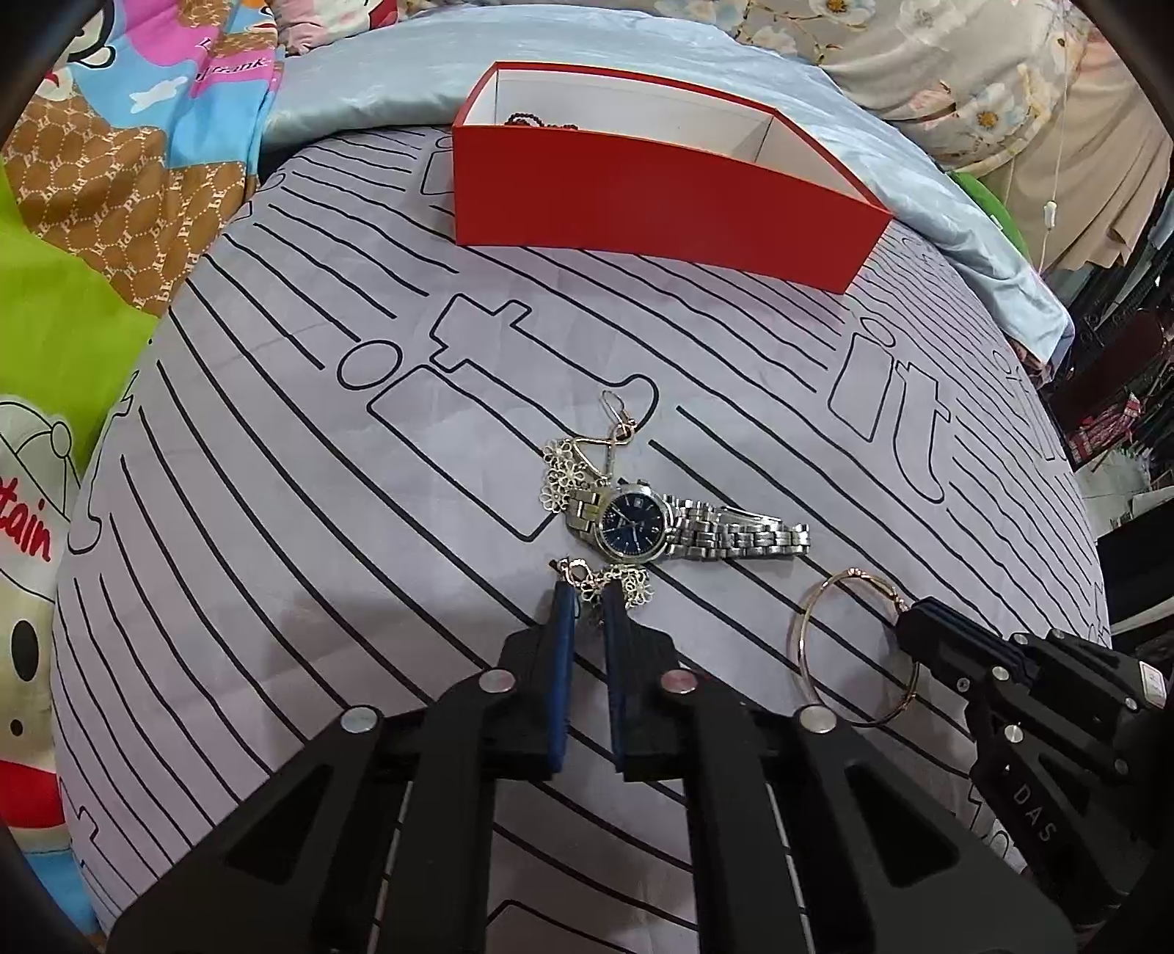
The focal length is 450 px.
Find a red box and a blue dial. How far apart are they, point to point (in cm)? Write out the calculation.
Red box: pixel (666, 166), depth ≈ 16.3 cm
Blue dial: pixel (633, 521), depth ≈ 13.4 cm
Gap across the image ≈ 15.1 cm
Depth gap = 16.3 - 13.4 = 2.9 cm
Total distance = √(gap across the image² + depth gap²) = √(15.1² + 2.9²) = 15.4 cm
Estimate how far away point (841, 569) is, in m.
0.148
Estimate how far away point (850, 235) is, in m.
0.190
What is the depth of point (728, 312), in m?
0.197
